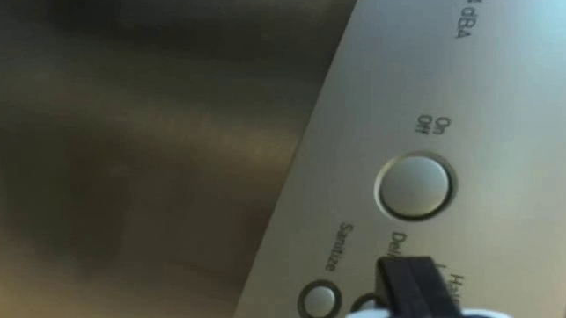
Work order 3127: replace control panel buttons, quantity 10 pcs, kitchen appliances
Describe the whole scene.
A silvery control panel with round buttons and dark printed labels, including On/Off and Sanitize, fills the right side at a tilt. A darker, brownish metallic surface with soft reflections takes up the left side. A dark object with white parts beside it pokes in at the bottom edge, covering some of the panel.
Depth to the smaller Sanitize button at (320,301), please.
17.7 centimeters
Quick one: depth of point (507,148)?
18.3 centimeters
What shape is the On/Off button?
Round
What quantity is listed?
10 pcs
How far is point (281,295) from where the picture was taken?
18.3 centimeters
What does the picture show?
It shows a tilted close-up of a metallic appliance's control panel with round, labelled buttons.
